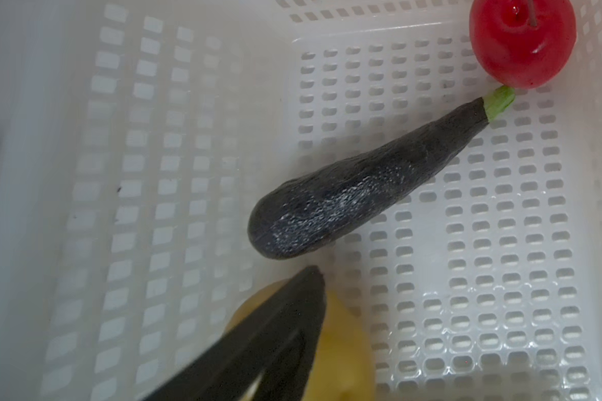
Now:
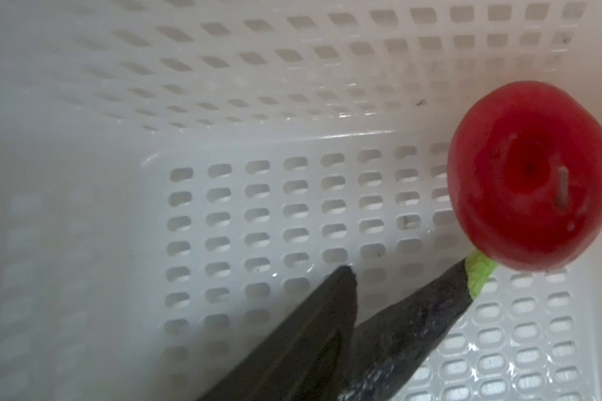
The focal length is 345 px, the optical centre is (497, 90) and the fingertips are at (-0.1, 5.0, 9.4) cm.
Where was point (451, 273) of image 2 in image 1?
[473, 101]
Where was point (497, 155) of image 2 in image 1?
[497, 2]
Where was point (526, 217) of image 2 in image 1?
[514, 35]
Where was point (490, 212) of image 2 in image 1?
[493, 33]
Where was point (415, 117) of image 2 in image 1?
[450, 11]
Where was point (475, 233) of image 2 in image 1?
[485, 58]
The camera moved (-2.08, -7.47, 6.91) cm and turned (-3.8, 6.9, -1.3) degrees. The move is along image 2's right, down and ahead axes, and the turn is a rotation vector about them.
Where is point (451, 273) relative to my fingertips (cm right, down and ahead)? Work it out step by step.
Same point in image 1: (473, 101)
Lens distortion: small
Corrected for the turn = (473, 101) rotated by (3.8, -6.9, 1.3) degrees = (431, 77)
Disparity in y = 77 - 273 = -196 px
Pixels from centre = 77 - 90 = -13 px
Depth = (focal length * move down - pixels from centre * move ahead) / disparity = (345 * (-7.47) - (-13) * 6.91) / (-196) = (-2577.15 - (-89.83)) / (-196) = -2487.32 / (-196) = 12.7 cm
Right of the camera ~ -1.7 cm
Down from the camera ~ 6.3 cm
Offset = (right, down, depth) - fingertips = (-1.7, 6.3, 12.7) - (-0.1, 5.0, 9.4) = (-1.6, 1.3, 3.3) cm
Is that point where the fingertips would close? no
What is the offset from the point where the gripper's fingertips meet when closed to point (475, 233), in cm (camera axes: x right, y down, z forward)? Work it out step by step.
Same point in image 1: (485, 58)
Lens distortion: small
Corrected for the turn = (485, 58) rotated by (3.8, -6.9, 1.3) degrees = (444, 33)
Disparity in y = 33 - 233 = -200 px
Pixels from centre = 33 - 90 = -57 px
Depth = (focal length * move down - pixels from centre * move ahead) / disparity = (345 * (-7.47) - (-57) * 6.91) / (-200) = (-2577.15 - (-393.87)) / (-200) = -2183.28 / (-200) = 10.9 cm
Right of the camera ~ -0.7 cm
Down from the camera ~ 4.3 cm
Offset = (right, down, depth) - fingertips = (-0.7, 4.3, 10.9) - (-0.1, 5.0, 9.4) = (-0.6, -0.7, 1.5) cm
Is that point where the fingertips would close? no
